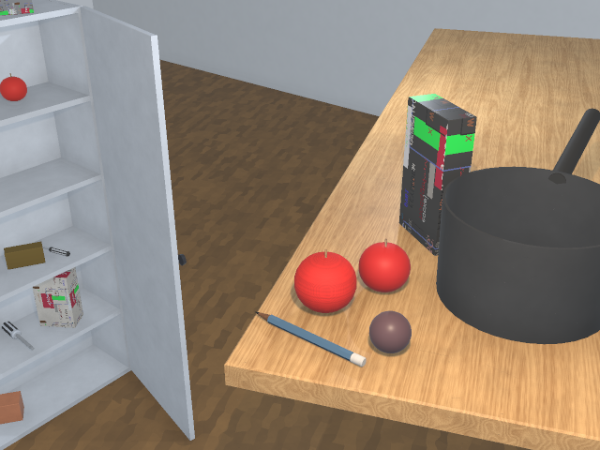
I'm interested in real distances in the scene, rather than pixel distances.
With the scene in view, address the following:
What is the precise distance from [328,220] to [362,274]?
186 millimetres

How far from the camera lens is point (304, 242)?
93.2 centimetres

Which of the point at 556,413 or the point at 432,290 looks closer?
the point at 556,413

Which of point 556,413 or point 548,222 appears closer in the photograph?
point 556,413

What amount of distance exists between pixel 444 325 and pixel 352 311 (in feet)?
0.334

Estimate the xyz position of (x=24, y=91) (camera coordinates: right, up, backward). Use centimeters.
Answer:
(-64.1, 31.1, -166.6)

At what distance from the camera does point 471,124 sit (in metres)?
0.829

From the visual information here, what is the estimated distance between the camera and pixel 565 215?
859 mm

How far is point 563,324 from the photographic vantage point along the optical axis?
73.0 centimetres

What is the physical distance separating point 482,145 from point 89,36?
93.4cm

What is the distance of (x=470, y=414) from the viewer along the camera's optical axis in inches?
25.70

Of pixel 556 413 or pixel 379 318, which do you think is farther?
pixel 379 318

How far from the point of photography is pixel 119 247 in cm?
188.3

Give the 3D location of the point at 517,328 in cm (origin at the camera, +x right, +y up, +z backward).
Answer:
(22.4, -10.7, -73.8)

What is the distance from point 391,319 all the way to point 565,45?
139.7 centimetres

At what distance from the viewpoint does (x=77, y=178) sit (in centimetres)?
179.3

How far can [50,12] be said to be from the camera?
5.166 feet
